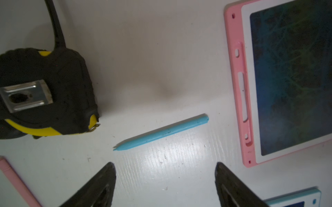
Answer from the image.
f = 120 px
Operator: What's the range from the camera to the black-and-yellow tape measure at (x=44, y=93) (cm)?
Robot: 9.3 cm
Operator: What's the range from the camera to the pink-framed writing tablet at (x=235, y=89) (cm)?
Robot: 14.0 cm
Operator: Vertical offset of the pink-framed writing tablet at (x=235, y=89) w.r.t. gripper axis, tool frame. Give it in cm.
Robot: up by 3.8 cm
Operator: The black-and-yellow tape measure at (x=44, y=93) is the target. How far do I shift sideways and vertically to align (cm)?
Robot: left by 9.8 cm and up by 5.2 cm
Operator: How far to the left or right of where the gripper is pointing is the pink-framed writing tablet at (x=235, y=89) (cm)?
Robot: right by 8.5 cm
